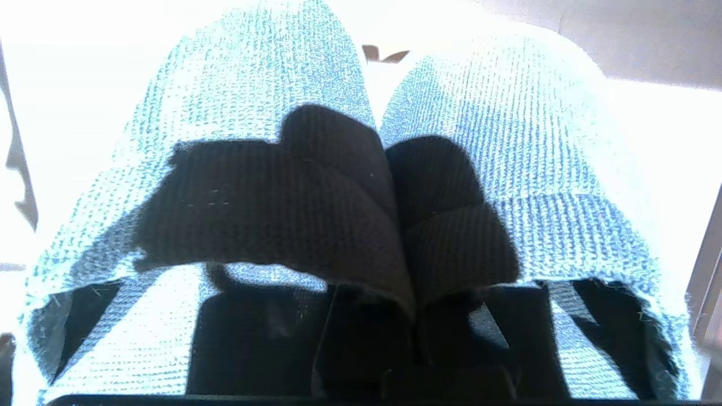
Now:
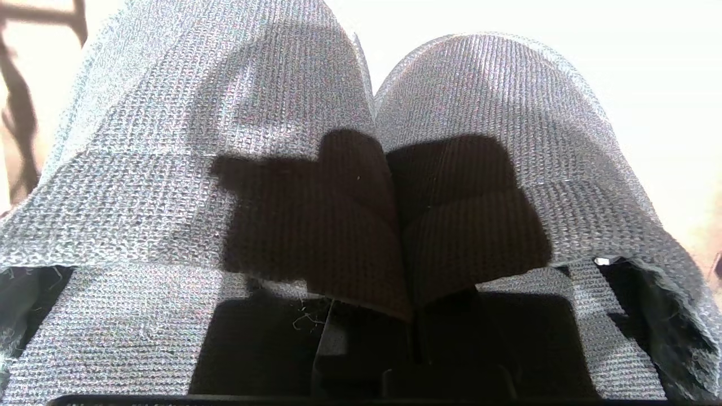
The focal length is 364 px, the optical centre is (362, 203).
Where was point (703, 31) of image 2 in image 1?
[637, 123]
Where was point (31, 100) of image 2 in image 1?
out of view
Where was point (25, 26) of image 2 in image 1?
out of view
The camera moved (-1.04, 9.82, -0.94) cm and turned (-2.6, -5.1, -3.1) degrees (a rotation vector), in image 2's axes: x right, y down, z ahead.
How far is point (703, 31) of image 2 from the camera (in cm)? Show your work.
In image 1: (637, 123)
Lens distortion: small
Corrected for the turn = (637, 123) rotated by (2.6, 5.1, 3.1) degrees = (700, 116)
Parallax in y = 116 - 31 = 85 px
Pixels from centre = 116 - 203 = -87 px
Depth = (focal length × move down - pixels from centre × move ahead) / parallax = (364 × 9.82 - (-87) × (-0.94)) / 85 = (3574.48 - 81.78) / 85 = 3492.7 / 85 = 41.1 cm
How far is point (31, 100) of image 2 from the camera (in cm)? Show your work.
In image 1: out of view, so can't triangulate
Depth by eye ≈ 44.3 cm
